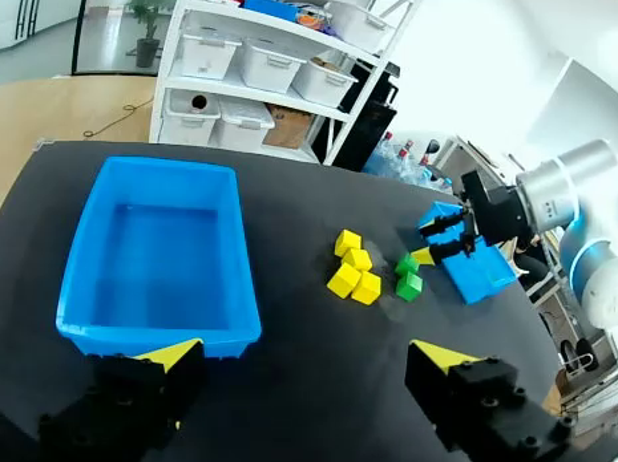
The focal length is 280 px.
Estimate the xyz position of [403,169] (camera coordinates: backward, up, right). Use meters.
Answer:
(-1.820, 0.428, 0.648)

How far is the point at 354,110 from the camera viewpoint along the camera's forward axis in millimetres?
1565

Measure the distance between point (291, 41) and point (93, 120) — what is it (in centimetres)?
148.5

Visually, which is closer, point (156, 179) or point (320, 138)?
point (156, 179)

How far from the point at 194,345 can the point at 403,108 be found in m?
2.492

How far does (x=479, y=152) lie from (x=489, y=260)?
2043 millimetres

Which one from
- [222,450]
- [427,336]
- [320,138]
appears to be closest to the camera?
[222,450]

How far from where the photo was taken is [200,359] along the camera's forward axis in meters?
0.095

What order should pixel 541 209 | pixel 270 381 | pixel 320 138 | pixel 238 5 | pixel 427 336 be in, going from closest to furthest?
1. pixel 270 381
2. pixel 541 209
3. pixel 427 336
4. pixel 238 5
5. pixel 320 138

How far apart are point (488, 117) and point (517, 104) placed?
0.532 meters

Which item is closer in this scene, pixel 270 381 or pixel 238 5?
pixel 270 381

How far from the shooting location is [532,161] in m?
2.494

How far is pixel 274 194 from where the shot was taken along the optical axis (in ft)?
1.520

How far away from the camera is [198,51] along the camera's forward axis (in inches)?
41.44

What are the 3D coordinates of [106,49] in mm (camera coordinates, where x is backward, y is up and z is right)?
(-1908, 1966, -2123)

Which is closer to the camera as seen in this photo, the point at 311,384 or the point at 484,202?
the point at 311,384

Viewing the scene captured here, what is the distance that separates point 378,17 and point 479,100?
5.776 ft

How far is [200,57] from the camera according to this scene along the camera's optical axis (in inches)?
42.75

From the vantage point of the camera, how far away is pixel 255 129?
57.90 inches

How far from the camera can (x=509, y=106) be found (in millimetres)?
2328

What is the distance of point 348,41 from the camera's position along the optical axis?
124.1 cm

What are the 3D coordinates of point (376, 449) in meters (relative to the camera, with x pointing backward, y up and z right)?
(-0.227, -0.234, 0.074)

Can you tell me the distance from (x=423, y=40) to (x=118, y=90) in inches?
102.99
